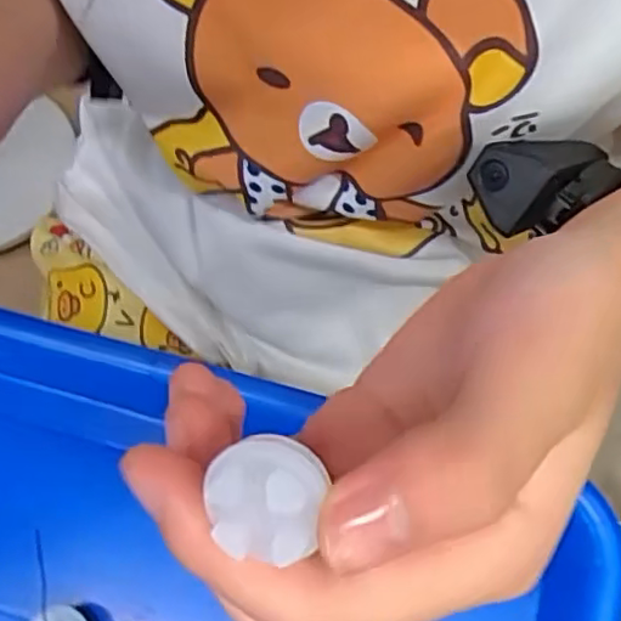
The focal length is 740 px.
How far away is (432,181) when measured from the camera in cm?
31.4

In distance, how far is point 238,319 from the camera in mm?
449

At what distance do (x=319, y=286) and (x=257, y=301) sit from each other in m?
0.04

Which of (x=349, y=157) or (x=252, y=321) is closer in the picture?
(x=349, y=157)

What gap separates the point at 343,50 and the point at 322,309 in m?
0.18

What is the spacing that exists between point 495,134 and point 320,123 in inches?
2.93

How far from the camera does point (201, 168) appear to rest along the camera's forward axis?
361 millimetres

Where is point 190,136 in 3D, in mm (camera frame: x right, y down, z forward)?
(-57, -83, 352)

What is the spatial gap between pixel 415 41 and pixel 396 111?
0.106ft

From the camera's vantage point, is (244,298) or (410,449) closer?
(410,449)

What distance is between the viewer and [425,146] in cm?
29.7

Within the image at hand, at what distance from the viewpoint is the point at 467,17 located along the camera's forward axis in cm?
24.5

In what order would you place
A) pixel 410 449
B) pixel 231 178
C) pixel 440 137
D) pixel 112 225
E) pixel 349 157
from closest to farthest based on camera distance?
pixel 410 449 → pixel 440 137 → pixel 349 157 → pixel 231 178 → pixel 112 225

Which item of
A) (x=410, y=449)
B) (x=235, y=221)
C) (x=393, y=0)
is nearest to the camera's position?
(x=410, y=449)

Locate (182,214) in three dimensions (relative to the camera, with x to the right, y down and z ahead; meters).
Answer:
(-0.075, -0.057, 0.436)

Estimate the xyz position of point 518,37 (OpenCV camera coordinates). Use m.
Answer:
(0.068, -0.089, 0.237)

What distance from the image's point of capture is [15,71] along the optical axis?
0.24 m

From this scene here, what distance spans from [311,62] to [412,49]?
0.05 m

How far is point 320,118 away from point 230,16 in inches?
2.13

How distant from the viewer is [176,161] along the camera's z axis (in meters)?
0.37

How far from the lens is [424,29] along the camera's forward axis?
258 millimetres

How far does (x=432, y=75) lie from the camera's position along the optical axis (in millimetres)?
269

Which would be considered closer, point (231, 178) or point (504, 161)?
point (504, 161)
